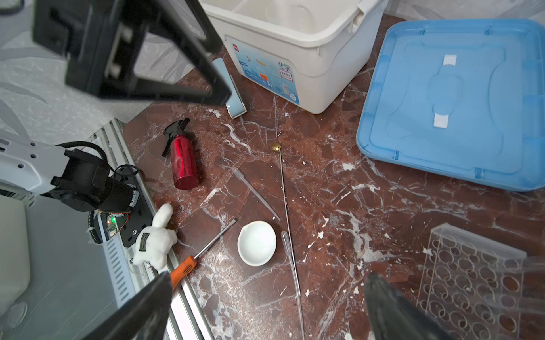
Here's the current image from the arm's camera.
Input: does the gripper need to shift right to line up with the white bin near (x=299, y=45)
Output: yes
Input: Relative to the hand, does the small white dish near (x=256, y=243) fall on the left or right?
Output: The small white dish lies to the gripper's left.
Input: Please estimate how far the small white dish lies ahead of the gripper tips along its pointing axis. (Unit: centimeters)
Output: In the pointing direction, the distance still to close between the jaws and the small white dish is 17.2 centimeters.
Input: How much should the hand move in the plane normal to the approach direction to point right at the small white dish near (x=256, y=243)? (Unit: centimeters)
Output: To line the gripper up with the small white dish near (x=256, y=243) in its own frame, it should move 1.2 centimeters to the left and 15.6 centimeters down.
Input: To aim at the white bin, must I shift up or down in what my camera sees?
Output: In the wrist camera image, pointing straight at the white bin requires the gripper to move up.
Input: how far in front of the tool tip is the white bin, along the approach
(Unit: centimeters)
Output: In the pointing direction, the distance still to close between the jaws and the white bin is 23.8 centimeters.
